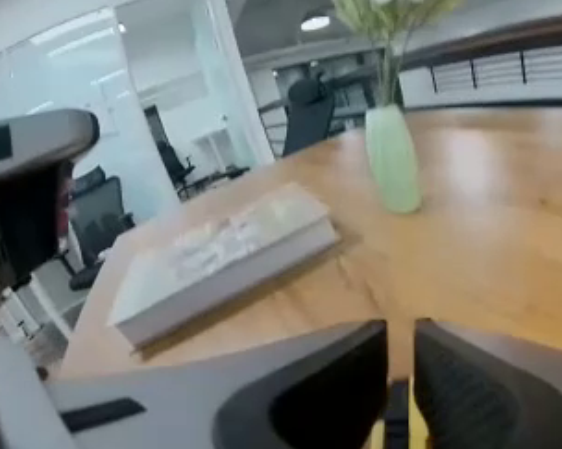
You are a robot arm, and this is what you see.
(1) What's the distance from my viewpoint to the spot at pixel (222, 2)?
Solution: Around 2505 millimetres
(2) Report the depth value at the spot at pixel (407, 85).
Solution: Around 7806 millimetres
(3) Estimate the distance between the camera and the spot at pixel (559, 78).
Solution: Around 3745 millimetres
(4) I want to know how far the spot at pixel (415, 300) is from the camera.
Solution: Around 219 millimetres
